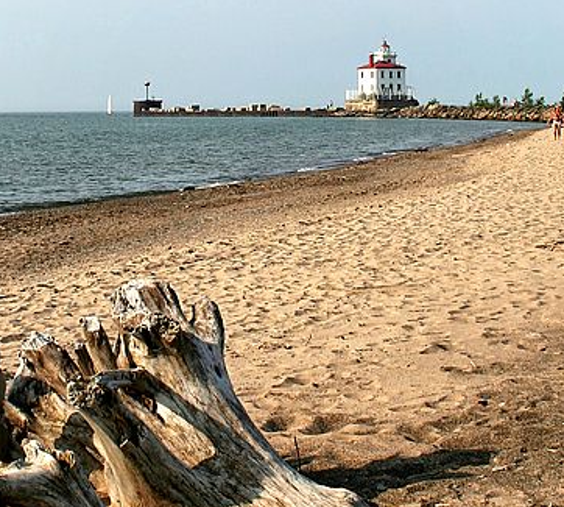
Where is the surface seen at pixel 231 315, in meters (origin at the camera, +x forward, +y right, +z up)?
(9.87, -0.50, -0.62)

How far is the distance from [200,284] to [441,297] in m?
3.39

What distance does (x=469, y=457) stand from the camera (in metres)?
5.51

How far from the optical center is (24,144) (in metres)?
72.5

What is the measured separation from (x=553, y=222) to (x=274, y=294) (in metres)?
5.41

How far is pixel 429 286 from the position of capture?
1040cm

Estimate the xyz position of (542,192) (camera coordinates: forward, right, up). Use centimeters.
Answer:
(1881, 505, 117)

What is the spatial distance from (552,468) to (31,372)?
2.75 meters

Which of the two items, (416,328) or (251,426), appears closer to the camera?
(251,426)

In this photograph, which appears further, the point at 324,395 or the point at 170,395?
the point at 324,395

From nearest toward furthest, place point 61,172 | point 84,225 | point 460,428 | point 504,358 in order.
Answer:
point 460,428
point 504,358
point 84,225
point 61,172

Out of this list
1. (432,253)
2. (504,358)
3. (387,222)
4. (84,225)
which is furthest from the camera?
(84,225)

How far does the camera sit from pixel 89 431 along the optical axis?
4.89 metres

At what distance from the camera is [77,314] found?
10.6 m

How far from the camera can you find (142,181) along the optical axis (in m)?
34.2

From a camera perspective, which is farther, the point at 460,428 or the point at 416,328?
the point at 416,328

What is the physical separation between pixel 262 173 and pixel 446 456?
31.5 meters

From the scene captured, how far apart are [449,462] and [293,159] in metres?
41.2

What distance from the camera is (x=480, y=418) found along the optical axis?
246 inches

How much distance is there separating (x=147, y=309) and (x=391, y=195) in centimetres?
1756

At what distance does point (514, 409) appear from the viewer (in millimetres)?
6363

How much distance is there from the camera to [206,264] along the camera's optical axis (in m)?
13.6

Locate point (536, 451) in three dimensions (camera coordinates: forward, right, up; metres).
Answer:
(5.53, 1.43, -1.10)
